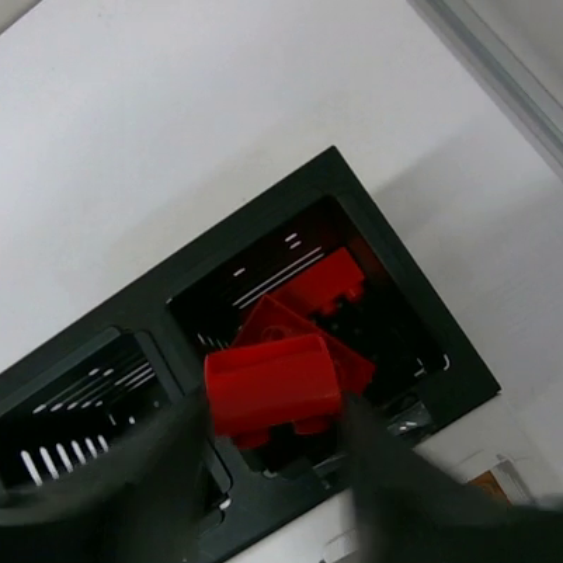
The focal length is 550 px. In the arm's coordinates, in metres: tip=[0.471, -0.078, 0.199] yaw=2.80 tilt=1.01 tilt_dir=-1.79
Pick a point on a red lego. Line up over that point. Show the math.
Red lego: at (273, 382)
Spot straight below the gripper: (273, 403)
Gap right in the picture ≈ 0.004 m
Gap up in the picture ≈ 0.005 m
Picture right, in the arm's axes = (cos(yaw), sin(yaw)) = (cos(2.80), sin(2.80)) = (-0.942, 0.335)
Picture up, in the arm's axes = (-sin(yaw), cos(yaw)) = (-0.335, -0.942)
Move = gap right × picture right + gap up × picture up = 0.004 × (-0.942, 0.335) + 0.005 × (-0.335, -0.942) = (-0.005, -0.003) m
Target = tip + move = (0.471, -0.078) + (-0.005, -0.003) = (0.466, -0.081) m
Distance to move = √((-0.005)² + (-0.003)²) = 0.006 m
Lined up already (within 0.02 m)? 0.006 < 0.02, so yes
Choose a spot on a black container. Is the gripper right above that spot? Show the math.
Black container: at (395, 259)
Spot straight below the gripper: (273, 403)
Gap right in the picture ≈ 0.033 m
Gap up in the picture ≈ 0.051 m
Picture right, in the arm's axes = (cos(yaw), sin(yaw)) = (cos(2.80), sin(2.80)) = (-0.942, 0.335)
Picture up, in the arm's axes = (-sin(yaw), cos(yaw)) = (-0.335, -0.942)
Move = gap right × picture right + gap up × picture up = 0.033 × (-0.942, 0.335) + 0.051 × (-0.335, -0.942) = (-0.048, -0.037) m
Target = tip + move = (0.471, -0.078) + (-0.048, -0.037) = (0.423, -0.115) m
Distance to move = √((-0.048)² + (-0.037)²) = 0.061 m
Lined up (within 0.02 m)? 0.061 ≥ 0.02, so no
